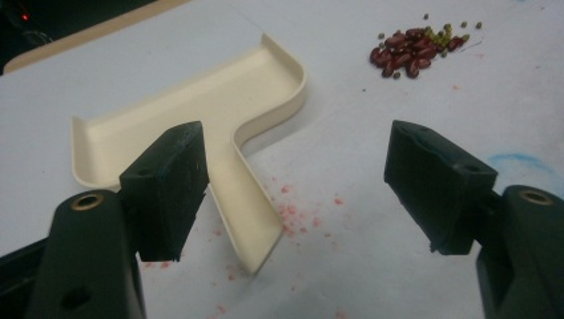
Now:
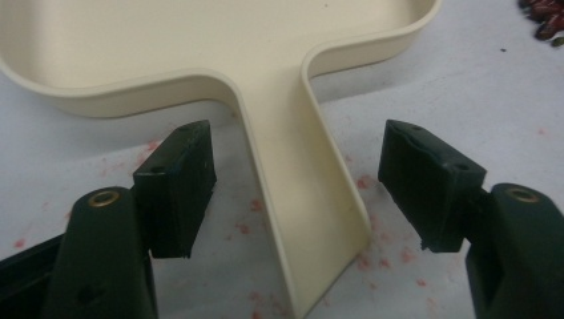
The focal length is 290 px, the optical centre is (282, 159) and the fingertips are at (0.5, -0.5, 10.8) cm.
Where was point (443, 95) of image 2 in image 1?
[329, 126]
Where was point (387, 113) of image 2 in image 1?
[296, 147]
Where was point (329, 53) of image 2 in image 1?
[248, 124]
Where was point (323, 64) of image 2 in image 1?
[248, 131]
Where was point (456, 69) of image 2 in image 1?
[336, 109]
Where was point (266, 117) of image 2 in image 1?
[222, 170]
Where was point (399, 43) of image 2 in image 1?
[293, 104]
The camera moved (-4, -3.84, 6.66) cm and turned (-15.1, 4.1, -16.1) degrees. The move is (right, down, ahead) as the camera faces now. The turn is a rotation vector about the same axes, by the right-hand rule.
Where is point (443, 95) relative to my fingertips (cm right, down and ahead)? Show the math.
Same point in image 1: (329, 126)
Lens distortion: small
Corrected for the turn = (329, 126) rotated by (15.1, -4.1, 16.1) degrees = (329, 59)
Parallax in x = 329 - 443 = -114 px
Pixels from centre = 329 - 282 = 47 px
Depth = (focal length · move right - pixels from centre · move ahead) / parallax = (290 · (-4) - 47 · 6.66) / (-114) = (-1160 - 313.02) / (-114) = -1473.02 / (-114) = 12.9 cm
Right of the camera = (x - centre x) · depth / focal length = (443 - 282) · 12.9 / 290 = 7.2 cm
Down from the camera = (y - centre y) · depth / focal length = (95 - 159) · 12.9 / 290 = -2.8 cm
From the fingertips = (right, down, depth) - fingertips = (7.2, -2.8, 12.9) - (0.5, -0.5, 10.8) = (6.7, -2.3, 2.1) cm
If I closed now, would that point be between the fingertips? no
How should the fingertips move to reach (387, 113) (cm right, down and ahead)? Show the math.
Same point in image 1: (296, 147)
Lens distortion: small
Corrected for the turn = (296, 147) rotated by (15.1, -4.1, 16.1) degrees = (290, 71)
Parallax in x = 290 - 387 = -97 px
Pixels from centre = 290 - 282 = 8 px
Depth = (focal length · move right - pixels from centre · move ahead) / parallax = (290 · (-4) - 8 · 6.66) / (-97) = (-1160 - 53.28) / (-97) = -1213.28 / (-97) = 12.5 cm
Right of the camera = (x - centre x) · depth / focal length = (387 - 282) · 12.5 / 290 = 4.5 cm
Down from the camera = (y - centre y) · depth / focal length = (113 - 159) · 12.5 / 290 = -2.0 cm
From the fingertips = (right, down, depth) - fingertips = (4.5, -2.0, 12.5) - (0.5, -0.5, 10.8) = (4.0, -1.5, 1.7) cm
If I closed now, would that point be between the fingertips? no
